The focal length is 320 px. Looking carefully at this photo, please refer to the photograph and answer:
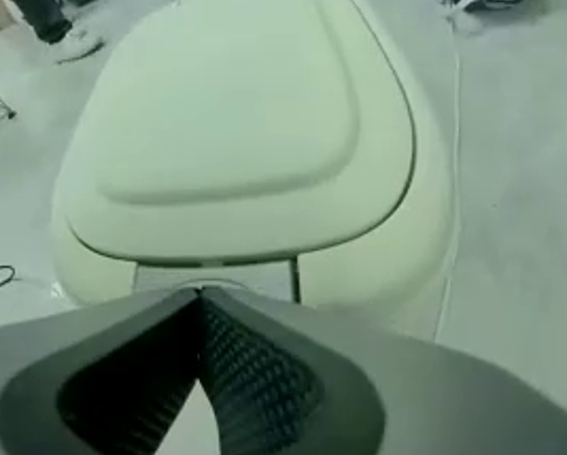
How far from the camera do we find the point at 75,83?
36.94 inches

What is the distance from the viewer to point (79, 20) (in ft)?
3.866

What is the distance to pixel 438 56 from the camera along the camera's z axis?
0.694 meters

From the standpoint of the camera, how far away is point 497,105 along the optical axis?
0.616 m

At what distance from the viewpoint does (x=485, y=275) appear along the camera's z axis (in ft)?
1.690

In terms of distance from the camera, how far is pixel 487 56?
661 millimetres

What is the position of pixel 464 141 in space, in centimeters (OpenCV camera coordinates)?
(36.2, -15.0, 61.0)

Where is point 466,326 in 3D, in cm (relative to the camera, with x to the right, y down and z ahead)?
(28.0, 15.9, 49.8)

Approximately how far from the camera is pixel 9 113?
3.073 feet

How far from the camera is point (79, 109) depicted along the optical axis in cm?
87.1

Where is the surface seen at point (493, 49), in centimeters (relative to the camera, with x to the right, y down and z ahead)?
(53.0, -38.0, 66.3)

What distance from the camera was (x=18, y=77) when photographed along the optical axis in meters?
1.071
